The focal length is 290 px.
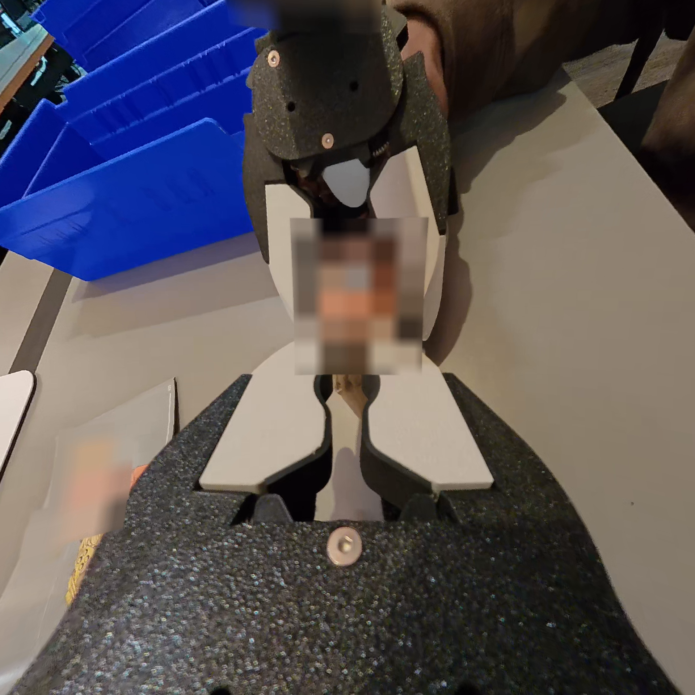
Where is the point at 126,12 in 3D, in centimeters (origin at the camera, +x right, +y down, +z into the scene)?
(-31.4, -47.7, 41.5)

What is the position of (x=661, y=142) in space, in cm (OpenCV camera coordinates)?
(23.0, -15.0, 21.4)

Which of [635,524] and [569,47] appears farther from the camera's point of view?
[569,47]

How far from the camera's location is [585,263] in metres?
0.183

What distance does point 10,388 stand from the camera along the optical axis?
0.311 metres

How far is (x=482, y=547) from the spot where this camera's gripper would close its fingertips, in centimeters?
10.7

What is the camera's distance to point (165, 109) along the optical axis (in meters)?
0.355

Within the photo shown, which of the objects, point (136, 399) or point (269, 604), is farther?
point (136, 399)

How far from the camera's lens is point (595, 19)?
213 mm

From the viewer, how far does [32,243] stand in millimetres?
284

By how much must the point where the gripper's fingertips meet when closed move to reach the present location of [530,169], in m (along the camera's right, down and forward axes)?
(0.141, -0.127, 0.079)

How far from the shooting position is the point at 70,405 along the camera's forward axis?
0.913ft

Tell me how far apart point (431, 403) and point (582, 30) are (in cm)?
31.8

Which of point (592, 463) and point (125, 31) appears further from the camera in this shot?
point (125, 31)

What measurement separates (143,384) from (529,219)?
0.339 meters

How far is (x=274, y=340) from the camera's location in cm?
23.4

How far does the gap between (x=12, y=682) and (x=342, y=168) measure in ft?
1.130

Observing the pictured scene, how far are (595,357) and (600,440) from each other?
0.045 metres

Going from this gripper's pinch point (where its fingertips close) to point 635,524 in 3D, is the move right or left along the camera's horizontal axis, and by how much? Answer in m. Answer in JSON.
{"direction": "right", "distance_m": 0.131}

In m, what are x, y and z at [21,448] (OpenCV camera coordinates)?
(-0.307, 0.095, 0.275)

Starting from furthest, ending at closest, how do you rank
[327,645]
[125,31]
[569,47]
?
[125,31], [569,47], [327,645]

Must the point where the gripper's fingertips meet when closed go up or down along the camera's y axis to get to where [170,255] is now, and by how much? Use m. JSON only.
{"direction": "up", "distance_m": 0.092}

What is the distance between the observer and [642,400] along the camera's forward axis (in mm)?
148

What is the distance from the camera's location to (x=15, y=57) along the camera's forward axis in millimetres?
1693

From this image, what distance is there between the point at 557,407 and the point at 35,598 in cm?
34.2

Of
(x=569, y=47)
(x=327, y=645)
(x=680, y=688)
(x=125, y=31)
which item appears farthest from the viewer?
(x=125, y=31)

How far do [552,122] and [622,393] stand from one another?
0.729 ft
